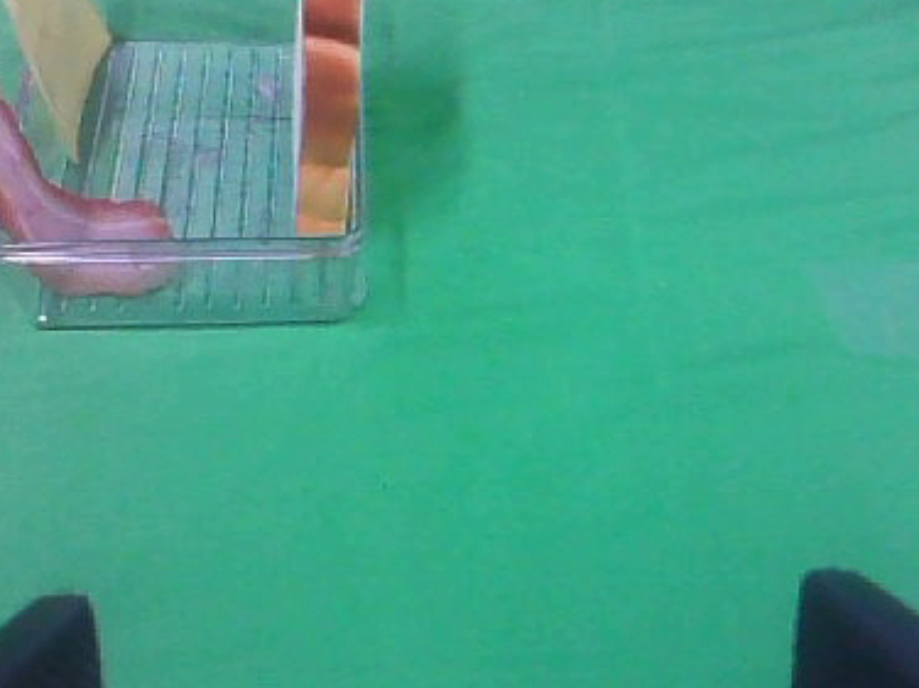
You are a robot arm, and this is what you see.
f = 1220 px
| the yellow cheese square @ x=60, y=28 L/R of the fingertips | left |
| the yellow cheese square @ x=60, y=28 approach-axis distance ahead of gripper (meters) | 0.421 |
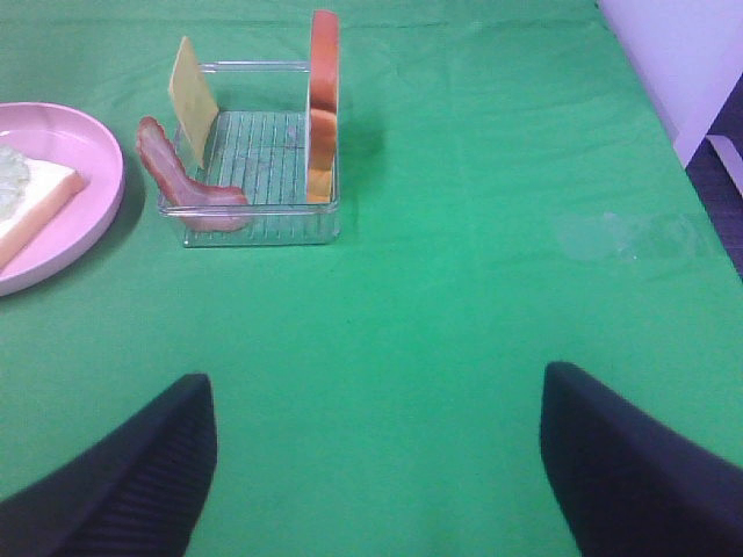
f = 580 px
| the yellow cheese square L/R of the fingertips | left |
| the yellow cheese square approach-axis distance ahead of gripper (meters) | 0.421 |
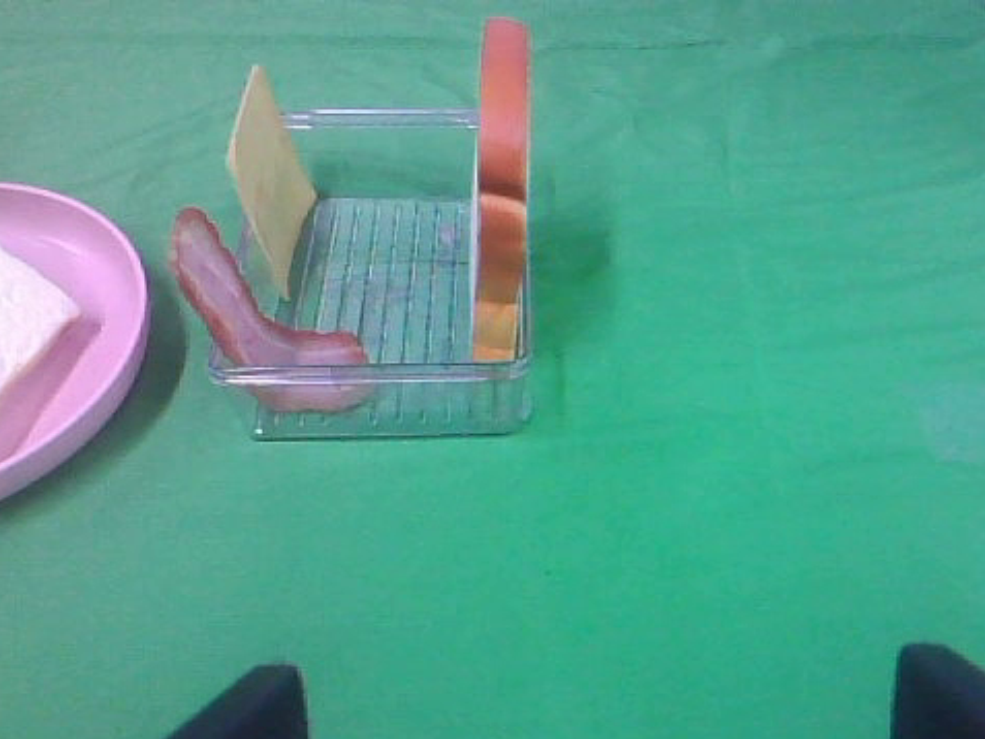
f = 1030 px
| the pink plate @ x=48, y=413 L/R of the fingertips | left |
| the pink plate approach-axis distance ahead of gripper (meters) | 0.332 |
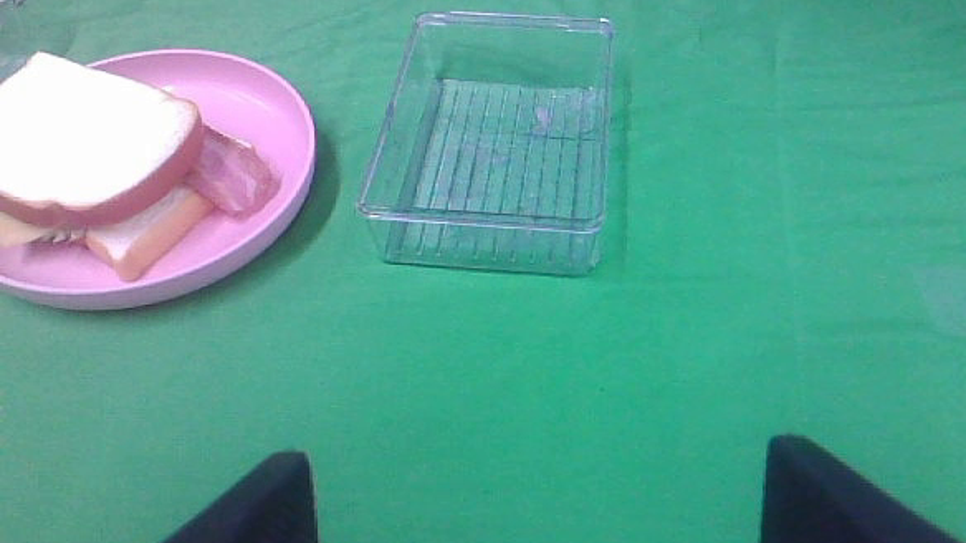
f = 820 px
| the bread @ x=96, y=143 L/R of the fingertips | left |
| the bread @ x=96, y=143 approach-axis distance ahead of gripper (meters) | 0.349 |
